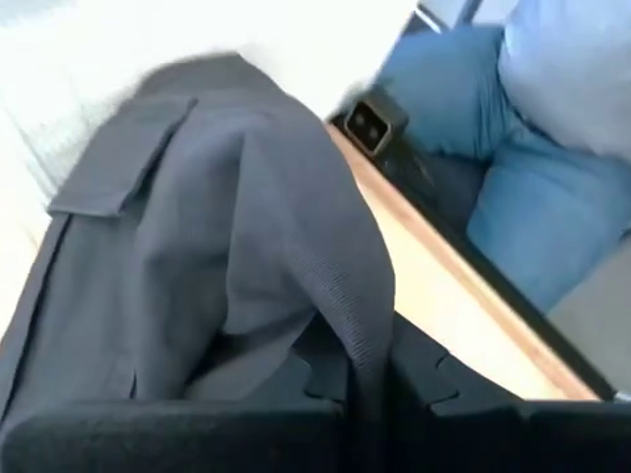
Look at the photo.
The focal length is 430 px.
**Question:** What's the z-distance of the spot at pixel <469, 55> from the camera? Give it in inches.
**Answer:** around 29.5 inches

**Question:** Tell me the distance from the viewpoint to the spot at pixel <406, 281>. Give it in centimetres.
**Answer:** around 35.9 centimetres

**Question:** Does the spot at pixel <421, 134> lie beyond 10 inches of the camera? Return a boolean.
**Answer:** true

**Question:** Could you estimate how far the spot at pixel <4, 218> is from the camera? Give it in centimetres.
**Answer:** around 30.0 centimetres

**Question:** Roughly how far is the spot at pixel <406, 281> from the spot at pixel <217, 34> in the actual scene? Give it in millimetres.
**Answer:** around 243 millimetres

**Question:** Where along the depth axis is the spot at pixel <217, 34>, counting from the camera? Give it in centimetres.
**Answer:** around 19.4 centimetres

